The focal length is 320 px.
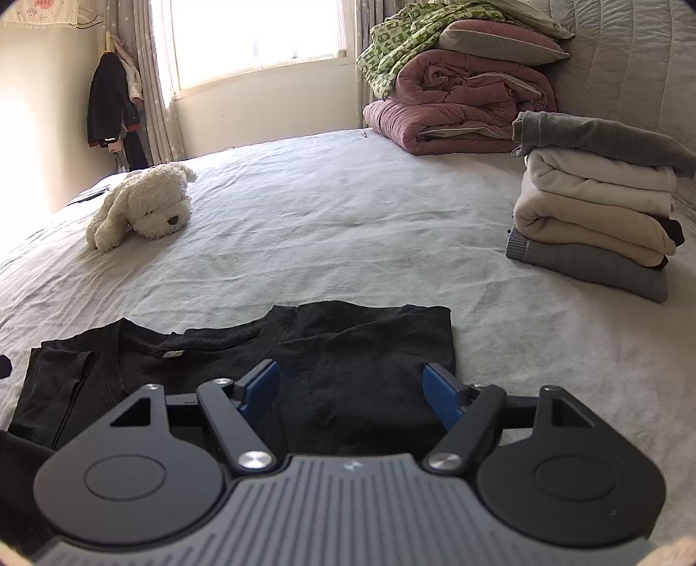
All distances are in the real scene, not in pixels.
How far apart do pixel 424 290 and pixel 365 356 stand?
99 mm

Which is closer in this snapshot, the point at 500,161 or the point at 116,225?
the point at 116,225

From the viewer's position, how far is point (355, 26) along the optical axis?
172.1 cm

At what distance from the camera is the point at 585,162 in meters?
0.24

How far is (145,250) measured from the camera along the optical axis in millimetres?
449

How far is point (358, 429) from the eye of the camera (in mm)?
171

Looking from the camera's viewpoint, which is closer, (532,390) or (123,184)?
(532,390)

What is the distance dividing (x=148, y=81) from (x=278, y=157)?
1.95m

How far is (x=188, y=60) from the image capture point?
1.91 metres

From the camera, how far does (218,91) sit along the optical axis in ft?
6.60

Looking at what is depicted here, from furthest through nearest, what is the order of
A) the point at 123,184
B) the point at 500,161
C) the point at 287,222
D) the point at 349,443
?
the point at 500,161 > the point at 123,184 > the point at 287,222 > the point at 349,443

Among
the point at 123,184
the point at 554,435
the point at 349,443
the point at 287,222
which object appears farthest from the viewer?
the point at 123,184

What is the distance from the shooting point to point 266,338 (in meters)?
0.25

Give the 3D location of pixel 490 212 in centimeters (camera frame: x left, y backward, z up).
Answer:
(-19.9, -41.7, 10.7)

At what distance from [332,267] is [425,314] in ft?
0.42

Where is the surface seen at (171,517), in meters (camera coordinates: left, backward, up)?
(0.028, -0.035, -0.036)

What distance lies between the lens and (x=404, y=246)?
36.0 centimetres

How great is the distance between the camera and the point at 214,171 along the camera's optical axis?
906 mm

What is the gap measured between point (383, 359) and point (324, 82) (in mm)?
2430

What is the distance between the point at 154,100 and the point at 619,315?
110.00 inches

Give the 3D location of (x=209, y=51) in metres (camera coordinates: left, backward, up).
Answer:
(1.131, -1.896, 1.912)

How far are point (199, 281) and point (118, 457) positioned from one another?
12.81 inches

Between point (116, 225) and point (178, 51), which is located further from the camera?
point (178, 51)
